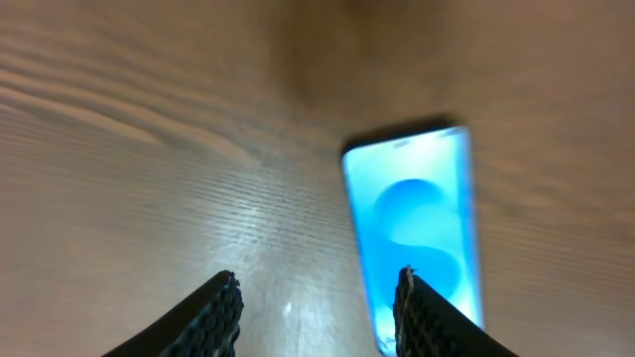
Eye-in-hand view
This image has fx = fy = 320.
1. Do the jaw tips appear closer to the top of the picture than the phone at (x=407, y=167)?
No.
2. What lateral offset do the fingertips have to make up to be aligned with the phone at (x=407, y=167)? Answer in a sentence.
The lateral move that lines the hand up with the phone at (x=407, y=167) is 54 millimeters right.
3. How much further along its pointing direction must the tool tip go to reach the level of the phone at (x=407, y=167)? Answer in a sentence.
Along where the gripper points, the separation between its tips and the phone at (x=407, y=167) is 109 millimeters.
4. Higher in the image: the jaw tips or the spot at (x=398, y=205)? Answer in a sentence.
In the image, the spot at (x=398, y=205) appears higher than the jaw tips.
